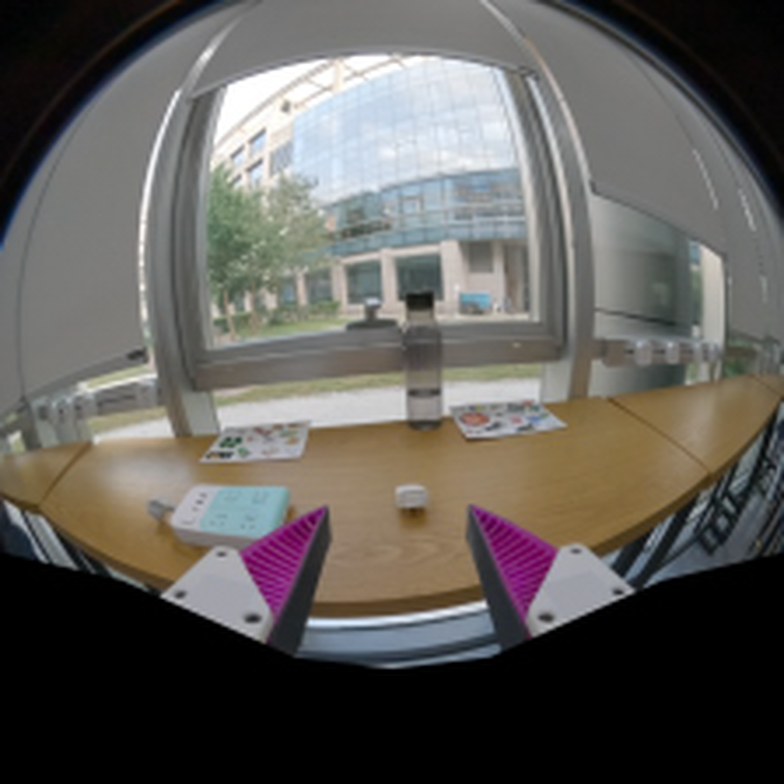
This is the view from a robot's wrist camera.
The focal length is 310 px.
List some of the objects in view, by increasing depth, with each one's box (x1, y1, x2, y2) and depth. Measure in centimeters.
power strip: [172, 483, 290, 550], 30.6 cm
clear water bottle: [402, 290, 441, 430], 51.9 cm
sticker sheet: [200, 420, 308, 462], 56.3 cm
sticker sheet: [452, 399, 567, 438], 57.6 cm

